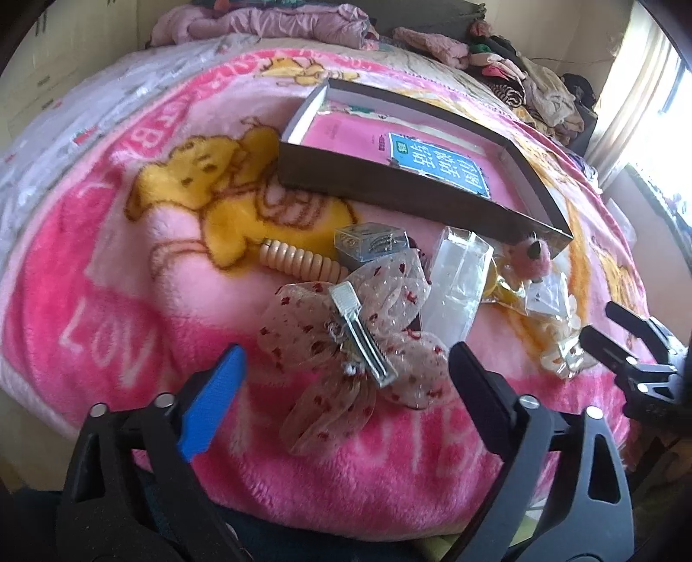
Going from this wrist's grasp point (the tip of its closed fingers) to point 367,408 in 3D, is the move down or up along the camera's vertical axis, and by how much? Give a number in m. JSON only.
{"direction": "down", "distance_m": 0.025}

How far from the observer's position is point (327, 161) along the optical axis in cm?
18.1

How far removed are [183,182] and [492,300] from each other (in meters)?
0.265

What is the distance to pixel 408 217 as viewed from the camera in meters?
0.212

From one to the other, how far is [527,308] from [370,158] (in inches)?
7.83

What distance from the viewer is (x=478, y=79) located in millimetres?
1171

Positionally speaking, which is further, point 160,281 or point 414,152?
point 414,152

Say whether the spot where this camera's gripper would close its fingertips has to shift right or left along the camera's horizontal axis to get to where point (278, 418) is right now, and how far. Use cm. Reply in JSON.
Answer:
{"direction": "left", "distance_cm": 3.4}

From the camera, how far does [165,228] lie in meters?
0.138

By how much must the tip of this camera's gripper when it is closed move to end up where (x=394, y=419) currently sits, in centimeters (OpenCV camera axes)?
(2.8, 4.7, 0.4)

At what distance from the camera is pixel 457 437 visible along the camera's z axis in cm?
13.3

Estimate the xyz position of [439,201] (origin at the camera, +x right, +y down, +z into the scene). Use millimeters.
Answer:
(75, -60, 199)

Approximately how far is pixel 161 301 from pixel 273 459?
0.345 ft

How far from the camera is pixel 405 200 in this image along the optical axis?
203 mm

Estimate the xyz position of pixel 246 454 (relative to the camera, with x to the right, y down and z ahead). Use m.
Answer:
(-0.051, 0.092, 0.107)

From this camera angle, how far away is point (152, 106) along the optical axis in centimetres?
26.5

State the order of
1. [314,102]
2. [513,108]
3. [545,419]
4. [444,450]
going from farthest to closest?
[513,108]
[314,102]
[444,450]
[545,419]

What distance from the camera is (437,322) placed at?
15.2 cm

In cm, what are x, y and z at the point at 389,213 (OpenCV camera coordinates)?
(3.5, -5.0, 21.0)

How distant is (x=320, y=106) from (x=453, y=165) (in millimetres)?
190

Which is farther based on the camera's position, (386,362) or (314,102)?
(314,102)

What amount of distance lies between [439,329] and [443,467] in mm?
90

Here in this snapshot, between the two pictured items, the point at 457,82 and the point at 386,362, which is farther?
the point at 457,82

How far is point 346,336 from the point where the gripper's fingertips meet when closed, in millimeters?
23

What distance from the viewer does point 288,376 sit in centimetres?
12.7

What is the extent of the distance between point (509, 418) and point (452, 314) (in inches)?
3.83

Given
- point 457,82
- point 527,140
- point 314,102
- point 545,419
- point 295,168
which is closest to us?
point 545,419
